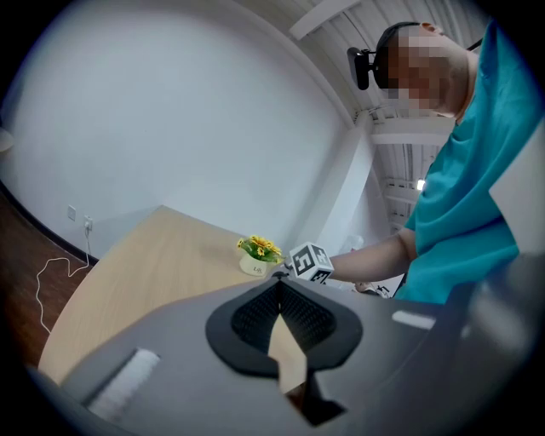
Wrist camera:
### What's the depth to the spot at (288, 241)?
139.0 cm

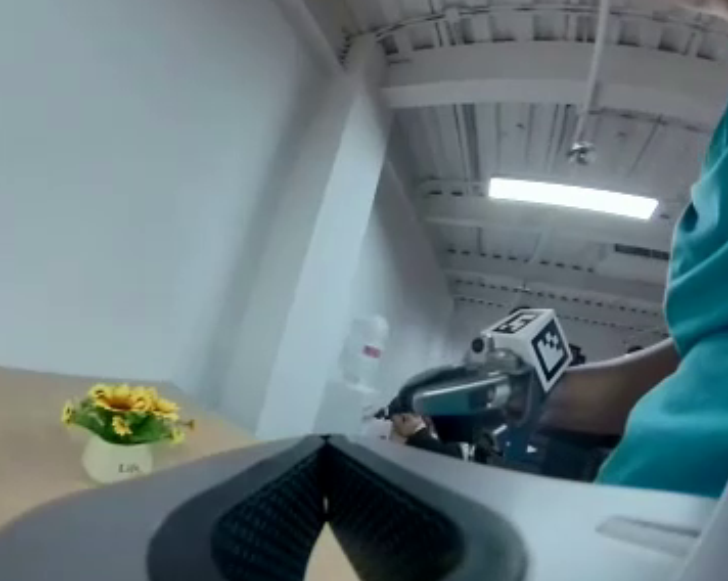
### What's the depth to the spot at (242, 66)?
106.1 cm

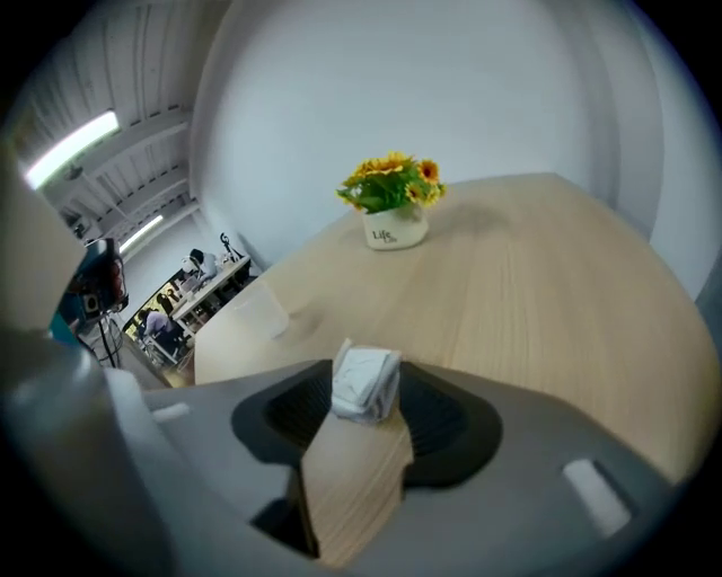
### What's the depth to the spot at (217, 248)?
347.4 cm

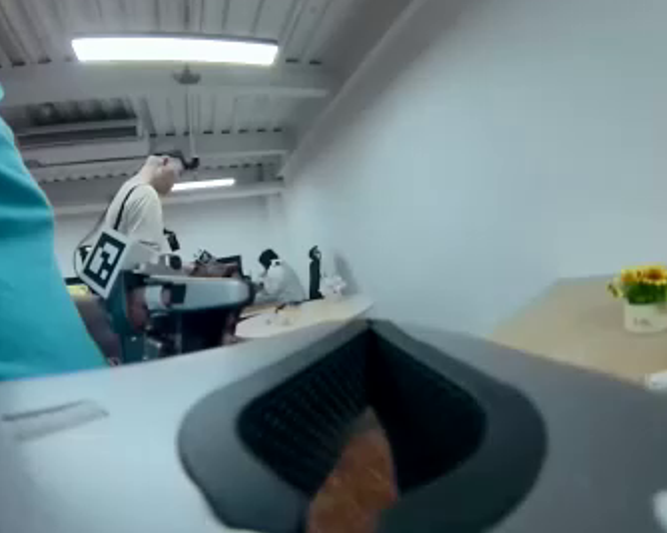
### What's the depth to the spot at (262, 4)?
157.8 cm

